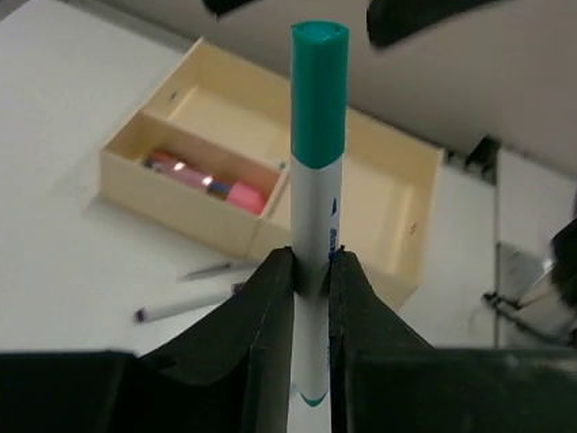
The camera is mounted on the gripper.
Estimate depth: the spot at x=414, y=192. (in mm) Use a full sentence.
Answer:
Relative to the camera, the spot at x=414, y=192 sits at a depth of 690 millimeters.
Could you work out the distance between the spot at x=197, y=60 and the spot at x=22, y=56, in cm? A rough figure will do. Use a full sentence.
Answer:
The distance separating the spot at x=197, y=60 and the spot at x=22, y=56 is roughly 21 centimeters.
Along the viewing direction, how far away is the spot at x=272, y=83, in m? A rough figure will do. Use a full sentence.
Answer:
From the lens, the spot at x=272, y=83 is about 0.67 meters away.
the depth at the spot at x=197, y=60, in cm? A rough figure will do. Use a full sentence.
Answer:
Measured from the camera, the spot at x=197, y=60 is 67 centimeters away.
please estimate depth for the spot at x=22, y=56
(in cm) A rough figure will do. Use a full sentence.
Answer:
From the lens, the spot at x=22, y=56 is about 66 centimeters away.
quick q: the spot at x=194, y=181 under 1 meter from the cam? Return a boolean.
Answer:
True
